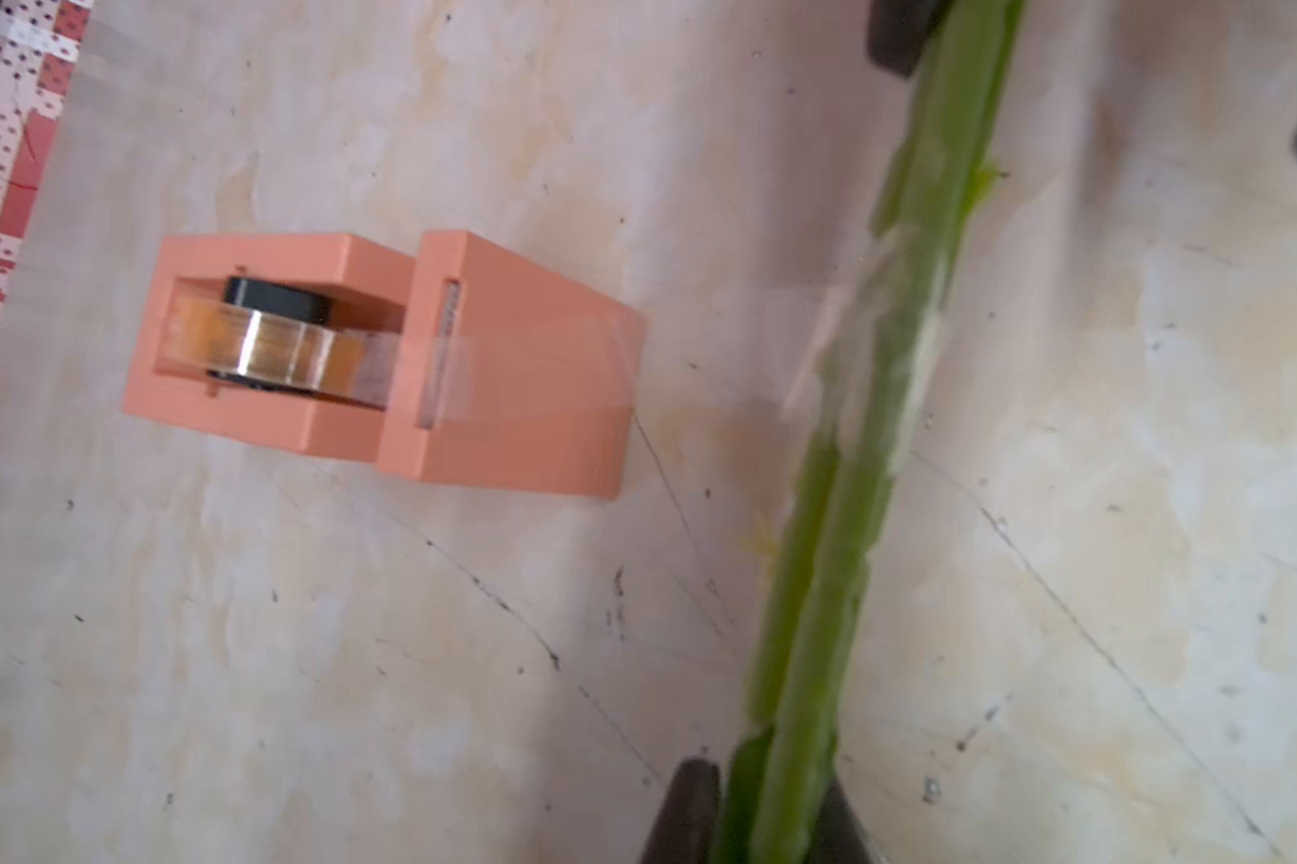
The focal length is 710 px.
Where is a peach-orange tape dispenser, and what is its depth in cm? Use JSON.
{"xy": [446, 364], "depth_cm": 12.6}
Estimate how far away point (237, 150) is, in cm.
28.2
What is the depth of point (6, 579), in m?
0.314
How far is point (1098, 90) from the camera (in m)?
0.136
